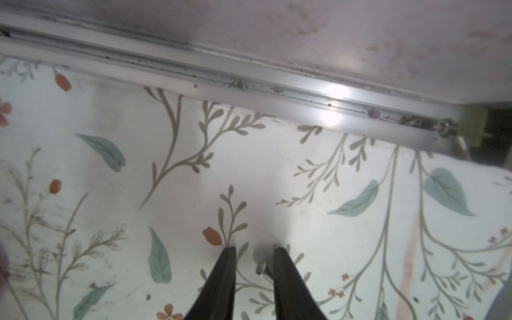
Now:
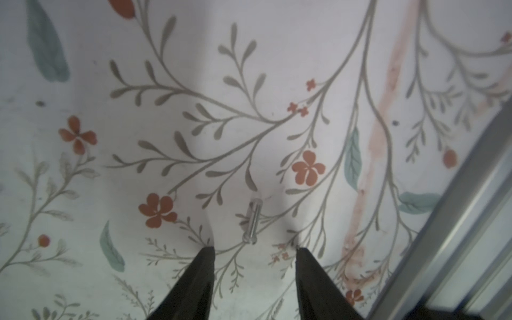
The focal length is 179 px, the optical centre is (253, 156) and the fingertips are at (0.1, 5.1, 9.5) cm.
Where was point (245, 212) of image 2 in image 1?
out of view
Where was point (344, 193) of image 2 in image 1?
out of view
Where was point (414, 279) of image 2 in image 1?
out of view
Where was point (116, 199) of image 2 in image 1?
out of view
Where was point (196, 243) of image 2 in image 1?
out of view
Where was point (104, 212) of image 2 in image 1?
out of view
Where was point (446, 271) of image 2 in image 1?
out of view
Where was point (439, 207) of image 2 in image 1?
out of view
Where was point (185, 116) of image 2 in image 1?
[250, 301]
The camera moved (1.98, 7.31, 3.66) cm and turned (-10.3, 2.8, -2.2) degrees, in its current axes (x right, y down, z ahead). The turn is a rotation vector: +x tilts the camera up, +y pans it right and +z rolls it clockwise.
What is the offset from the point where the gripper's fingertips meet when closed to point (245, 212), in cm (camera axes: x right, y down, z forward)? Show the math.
Match in image 1: out of view, so can't triangulate
Depth ≈ 9.3 cm
Right of the camera ≈ -0.4 cm
Down from the camera ≈ 2.7 cm
From the fingertips = (right, down, depth) - fingertips = (-0.4, 2.7, 9.3) - (0.1, 5.1, 9.5) = (-0.5, -2.4, -0.2) cm
Between the fingers? no
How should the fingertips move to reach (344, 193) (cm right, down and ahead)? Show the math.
Match in image 1: out of view, so can't triangulate
Depth ≈ 9.2 cm
Right of the camera = (x - centre x) × depth / focal length = (344 - 253) × 9.2 / 179 = 4.7 cm
Down from the camera = (y - centre y) × depth / focal length = (193 - 156) × 9.2 / 179 = 1.9 cm
From the fingertips = (right, down, depth) - fingertips = (4.7, 1.9, 9.2) - (0.1, 5.1, 9.5) = (4.6, -3.2, -0.3) cm
Between the fingers? no
